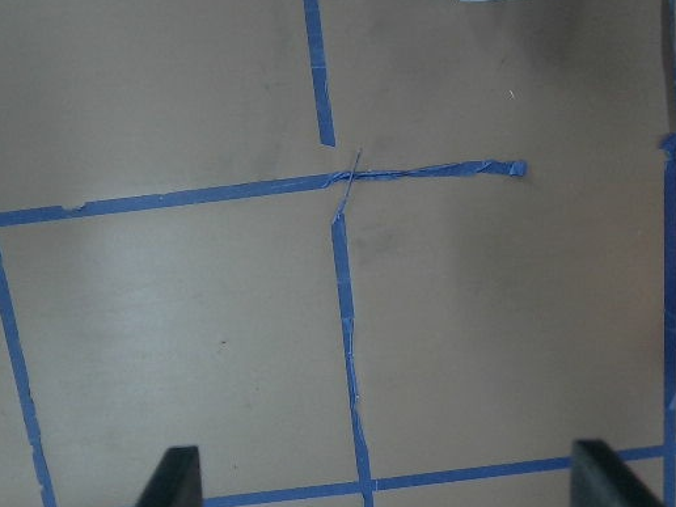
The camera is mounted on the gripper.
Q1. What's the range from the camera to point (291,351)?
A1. 44.4 centimeters

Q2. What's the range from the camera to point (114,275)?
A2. 43.0 centimeters

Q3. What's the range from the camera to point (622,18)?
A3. 40.1 centimeters

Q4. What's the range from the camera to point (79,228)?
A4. 42.3 centimeters

